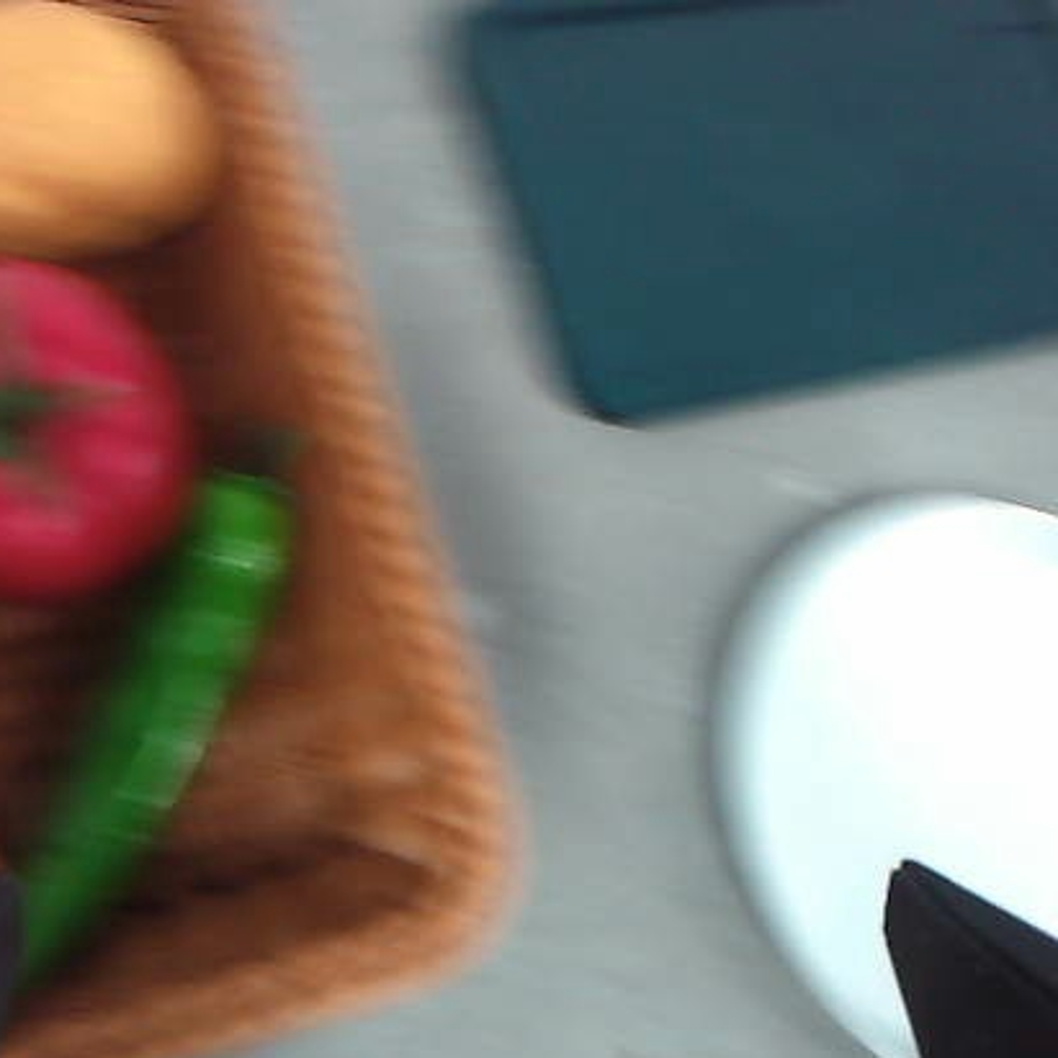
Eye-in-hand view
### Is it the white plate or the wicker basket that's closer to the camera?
wicker basket

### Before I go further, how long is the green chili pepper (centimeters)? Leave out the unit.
13.8

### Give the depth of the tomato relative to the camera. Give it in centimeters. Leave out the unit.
27.4

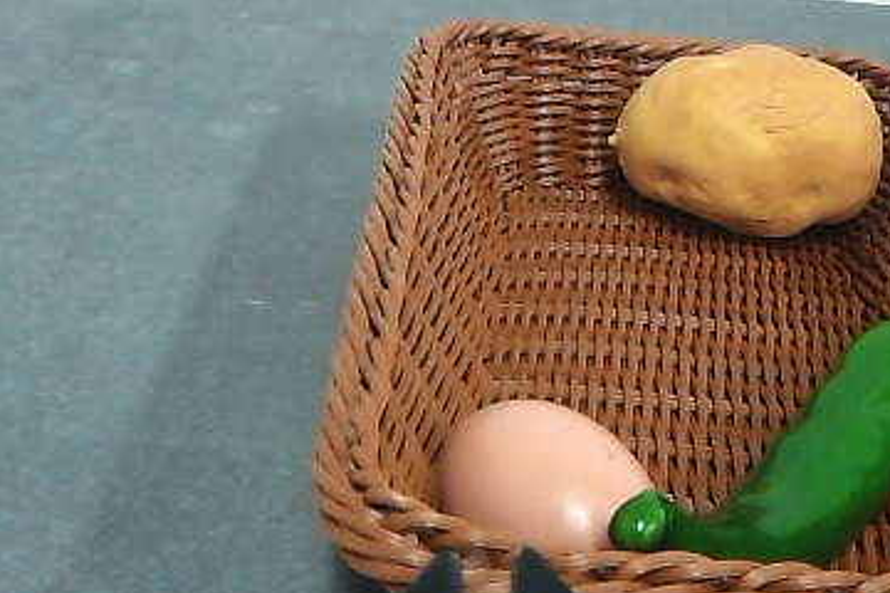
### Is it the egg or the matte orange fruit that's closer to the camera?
egg

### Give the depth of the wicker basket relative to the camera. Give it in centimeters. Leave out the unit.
30.6

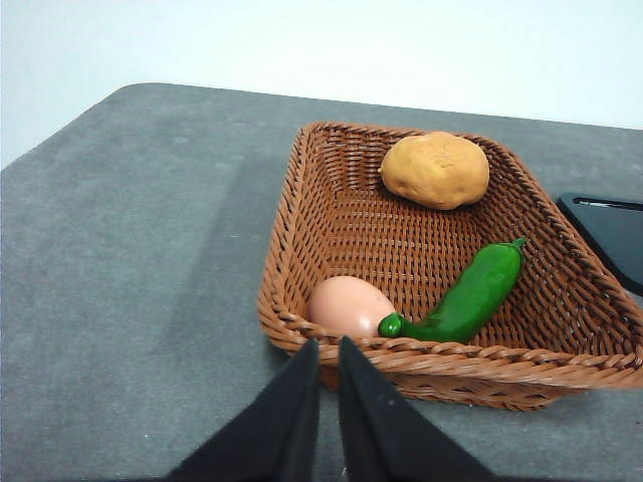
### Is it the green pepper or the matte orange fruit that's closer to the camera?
green pepper

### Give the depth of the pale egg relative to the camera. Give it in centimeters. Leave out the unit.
24.4

